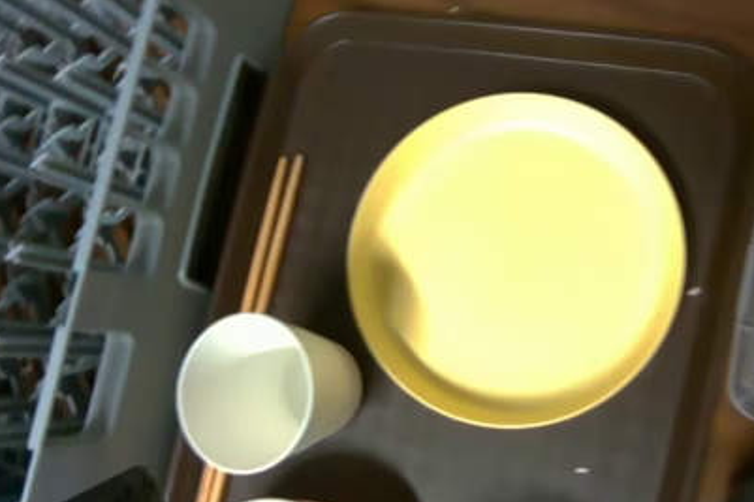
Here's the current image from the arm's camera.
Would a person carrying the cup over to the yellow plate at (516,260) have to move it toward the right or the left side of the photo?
right

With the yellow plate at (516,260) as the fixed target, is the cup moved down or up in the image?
up

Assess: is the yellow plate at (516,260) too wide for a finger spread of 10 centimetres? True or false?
true

